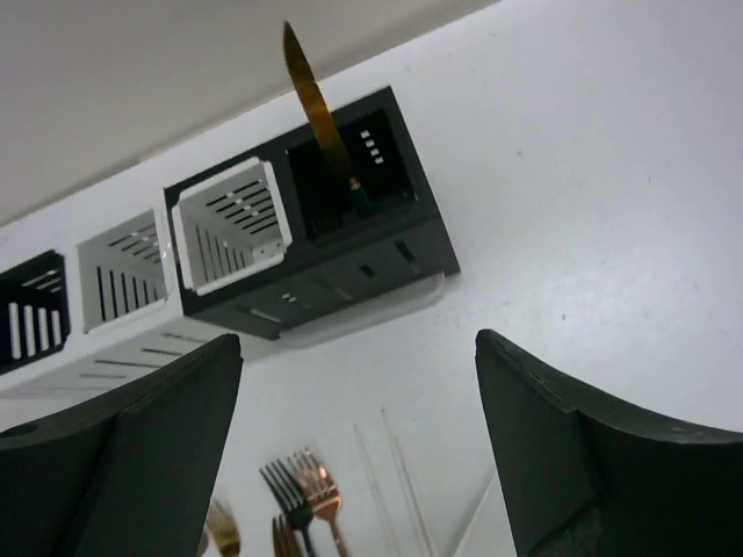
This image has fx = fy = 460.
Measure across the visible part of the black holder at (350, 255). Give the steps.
True span ≈ 14.4 cm
Edges: (266, 143), (330, 312)
Span in pixels = √((330 - 266)² + (312 - 143)²) = 181 px
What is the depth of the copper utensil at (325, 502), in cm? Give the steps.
True span ≈ 2.6 cm
Edges: (313, 509), (340, 495)
Span in pixels = √((340 - 313)² + (509 - 495)²) = 30 px
Depth = focal length × true span / span in pixels = 460 × 2.6 / 30 = 39.9 cm
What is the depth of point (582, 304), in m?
0.366
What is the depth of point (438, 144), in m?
0.438
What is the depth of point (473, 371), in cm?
37.6
